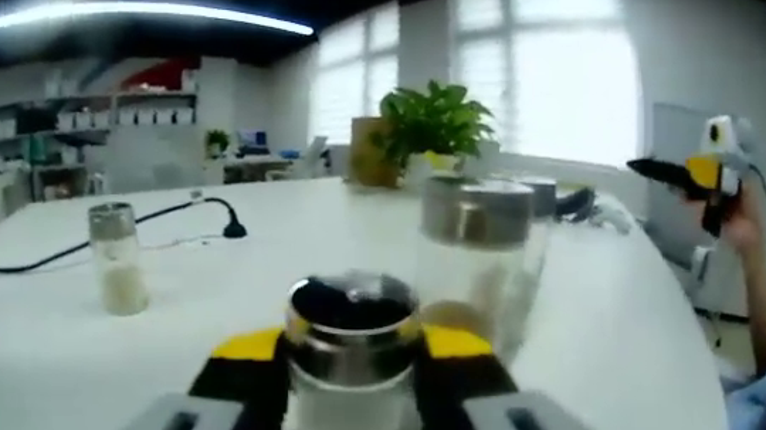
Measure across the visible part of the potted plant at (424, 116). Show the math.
True size ≈ 29.8 cm
Endpoints: (404, 88), (460, 165)
Size in pixels = √((460 - 404)² + (165 - 88)²) = 95 px
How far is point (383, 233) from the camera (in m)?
0.48
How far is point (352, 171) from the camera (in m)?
1.11
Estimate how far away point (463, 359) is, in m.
0.08
